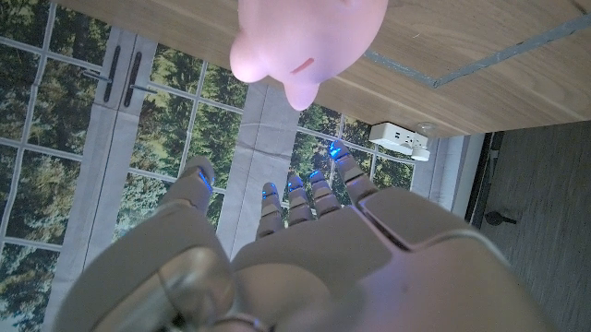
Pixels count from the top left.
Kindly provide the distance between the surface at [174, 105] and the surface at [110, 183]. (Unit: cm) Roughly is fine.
About 22 cm.
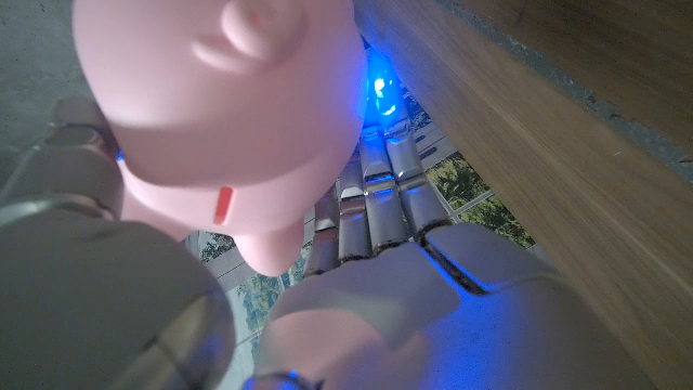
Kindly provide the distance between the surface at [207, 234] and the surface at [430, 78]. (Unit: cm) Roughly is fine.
About 67 cm.
